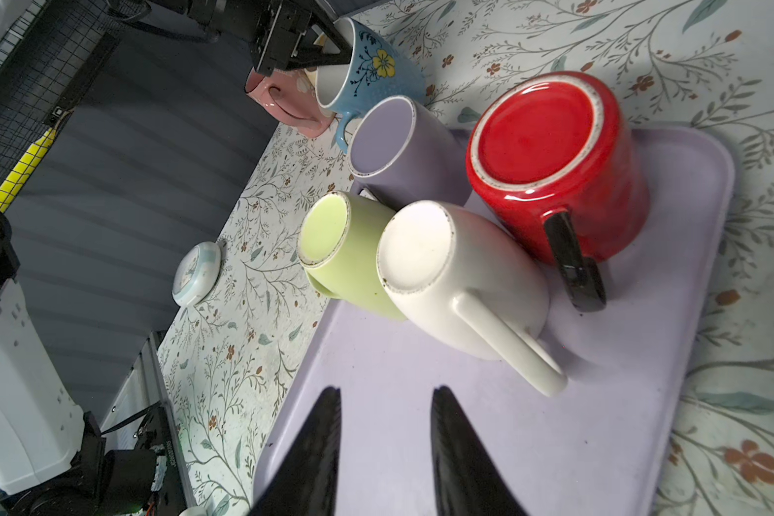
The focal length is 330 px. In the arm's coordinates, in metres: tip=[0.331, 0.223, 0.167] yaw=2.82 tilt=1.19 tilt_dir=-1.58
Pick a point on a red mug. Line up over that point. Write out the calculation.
Red mug: pixel (553, 165)
Where the gripper would land: (542, 433)
Error right in the picture ≈ 0.058 m
Error up in the picture ≈ 0.101 m
Picture right, in the arm's axes = (cos(yaw), sin(yaw)) = (cos(2.82), sin(2.82)) = (-0.949, 0.316)
Picture up, in the arm's axes = (-sin(yaw), cos(yaw)) = (-0.316, -0.949)
Move = error right × picture right + error up × picture up = 0.058 × (-0.949, 0.316) + 0.101 × (-0.316, -0.949) = (-0.087, -0.078) m
New position = tip + move = (0.331, 0.223) + (-0.087, -0.078) = (0.244, 0.145) m
Length of the move = √((-0.087)² + (-0.078)²) = 0.117 m
Already lined up (within 0.02 m)? 0.117 ≥ 0.02, so no
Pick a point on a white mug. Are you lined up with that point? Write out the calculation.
White mug: pixel (464, 282)
Where the gripper would land: (542, 433)
Error right in the picture ≈ 0.003 m
Error up in the picture ≈ 0.056 m
Picture right, in the arm's axes = (cos(yaw), sin(yaw)) = (cos(2.82), sin(2.82)) = (-0.949, 0.316)
Picture up, in the arm's axes = (-sin(yaw), cos(yaw)) = (-0.316, -0.949)
Move = error right × picture right + error up × picture up = 0.003 × (-0.949, 0.316) + 0.056 × (-0.316, -0.949) = (-0.021, -0.052) m
New position = tip + move = (0.331, 0.223) + (-0.021, -0.052) = (0.310, 0.171) m
Length of the move = √((-0.021)² + (-0.052)²) = 0.056 m
Lined up (within 0.02 m)? 0.056 ≥ 0.02, so no
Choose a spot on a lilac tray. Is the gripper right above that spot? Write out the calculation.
Lilac tray: pixel (576, 448)
Where the gripper would land: (542, 433)
Error right in the picture ≈ 0.016 m
Error up in the picture ≈ -0.007 m
Picture right, in the arm's axes = (cos(yaw), sin(yaw)) = (cos(2.82), sin(2.82)) = (-0.949, 0.316)
Picture up, in the arm's axes = (-sin(yaw), cos(yaw)) = (-0.316, -0.949)
Move = error right × picture right + error up × picture up = 0.016 × (-0.949, 0.316) + (-0.007) × (-0.316, -0.949) = (-0.013, 0.012) m
New position = tip + move = (0.331, 0.223) + (-0.013, 0.012) = (0.318, 0.235) m
Length of the move = √((-0.013)² + 0.012²) = 0.018 m
Lined up (within 0.02 m)? 0.018 < 0.02, so yes
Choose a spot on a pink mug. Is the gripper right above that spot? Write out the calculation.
Pink mug: pixel (283, 93)
Where the gripper would land: (542, 433)
Error right in the picture ≈ -0.222 m
Error up in the picture ≈ 0.386 m
Picture right, in the arm's axes = (cos(yaw), sin(yaw)) = (cos(2.82), sin(2.82)) = (-0.949, 0.316)
Picture up, in the arm's axes = (-sin(yaw), cos(yaw)) = (-0.316, -0.949)
Move = error right × picture right + error up × picture up = -0.222 × (-0.949, 0.316) + 0.386 × (-0.316, -0.949) = (0.089, -0.436) m
New position = tip + move = (0.331, 0.223) + (0.089, -0.436) = (0.420, -0.213) m
Length of the move = √(0.089² + (-0.436)²) = 0.445 m
Lined up (within 0.02 m)? 0.445 ≥ 0.02, so no
